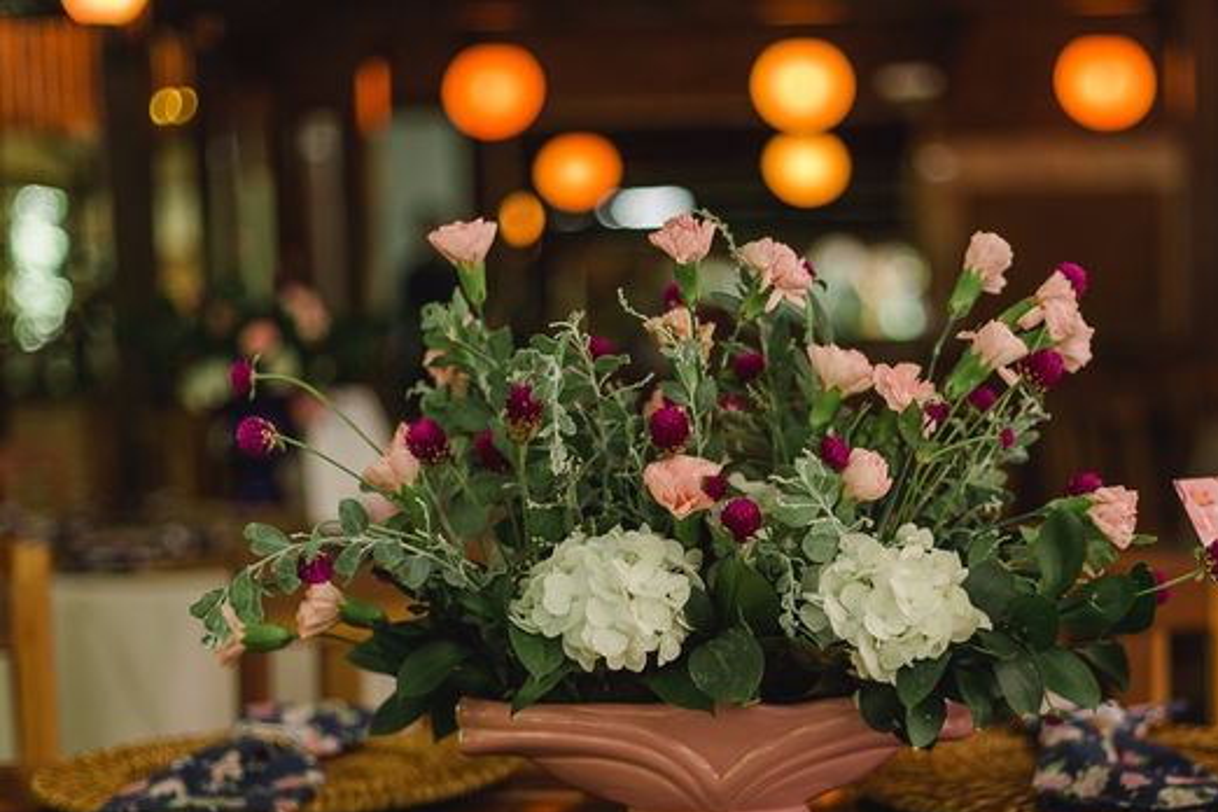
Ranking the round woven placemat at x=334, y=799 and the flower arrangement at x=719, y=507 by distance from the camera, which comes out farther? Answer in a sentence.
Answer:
Of the pair the round woven placemat at x=334, y=799 and the flower arrangement at x=719, y=507, the one farther out is the round woven placemat.
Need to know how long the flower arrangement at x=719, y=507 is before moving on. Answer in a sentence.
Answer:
Physically, the flower arrangement at x=719, y=507 is about 0.5 metres in length.
